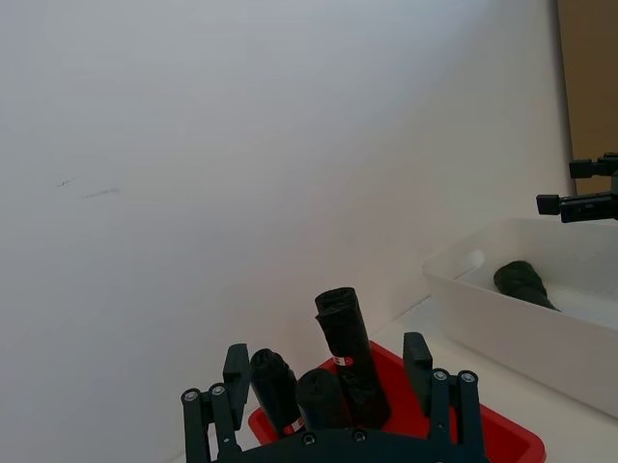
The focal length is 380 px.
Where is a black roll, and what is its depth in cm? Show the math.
Position in the image: (340, 317)
Edge pixels: (336, 364), (370, 354)
Span in the image = √((370 - 336)² + (364 - 354)²) = 35 px
True span ≈ 3.9 cm
Distance = focal length · true span / span in the image = 380 · 3.9 / 35 = 42.3 cm
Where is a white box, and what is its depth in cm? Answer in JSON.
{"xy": [567, 349], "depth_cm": 37.0}
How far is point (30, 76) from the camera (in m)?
0.384
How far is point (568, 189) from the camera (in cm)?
79.3
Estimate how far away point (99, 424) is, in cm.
44.3
